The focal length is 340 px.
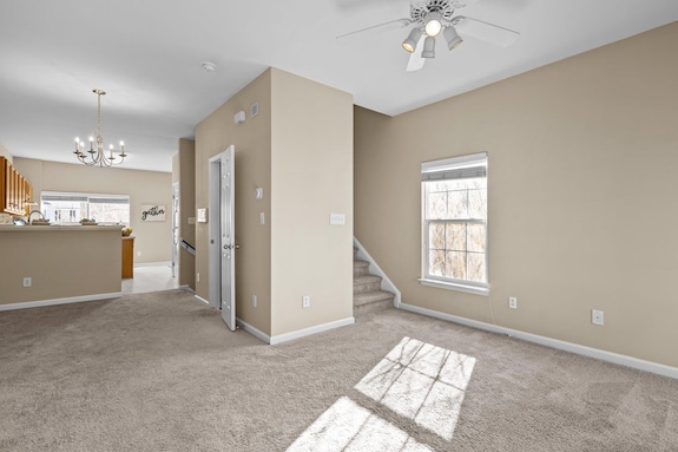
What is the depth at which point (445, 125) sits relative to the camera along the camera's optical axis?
14.0 ft

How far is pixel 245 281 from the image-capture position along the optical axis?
3886 millimetres

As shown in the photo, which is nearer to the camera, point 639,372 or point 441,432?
point 441,432

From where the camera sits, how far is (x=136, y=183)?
9.57 metres

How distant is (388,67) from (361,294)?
292 centimetres

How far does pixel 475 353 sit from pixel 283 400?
187cm

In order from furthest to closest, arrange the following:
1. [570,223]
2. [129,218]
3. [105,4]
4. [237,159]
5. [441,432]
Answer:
[129,218] → [237,159] → [570,223] → [105,4] → [441,432]

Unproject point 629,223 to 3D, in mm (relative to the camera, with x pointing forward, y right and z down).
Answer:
(2850, 2486, -17)

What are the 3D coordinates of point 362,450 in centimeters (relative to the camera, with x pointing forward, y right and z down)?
(177, 13, 121)

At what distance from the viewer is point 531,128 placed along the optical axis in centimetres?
349

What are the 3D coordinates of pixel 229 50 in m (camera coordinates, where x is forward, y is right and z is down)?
(3.17, -1.01, -1.62)

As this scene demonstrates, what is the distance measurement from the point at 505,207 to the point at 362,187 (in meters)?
2.33

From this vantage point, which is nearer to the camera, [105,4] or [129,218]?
[105,4]

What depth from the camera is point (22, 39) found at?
3.01m

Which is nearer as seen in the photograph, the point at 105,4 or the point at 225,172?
the point at 105,4

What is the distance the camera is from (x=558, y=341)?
3224 millimetres

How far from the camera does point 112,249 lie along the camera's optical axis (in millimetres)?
5591

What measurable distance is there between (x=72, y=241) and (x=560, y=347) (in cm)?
671

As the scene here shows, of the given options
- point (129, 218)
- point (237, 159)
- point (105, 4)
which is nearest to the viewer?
point (105, 4)

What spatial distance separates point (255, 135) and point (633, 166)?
358 centimetres

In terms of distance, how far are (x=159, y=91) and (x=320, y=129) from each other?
6.80 feet

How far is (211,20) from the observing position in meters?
2.72

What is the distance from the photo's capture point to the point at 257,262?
3653 millimetres
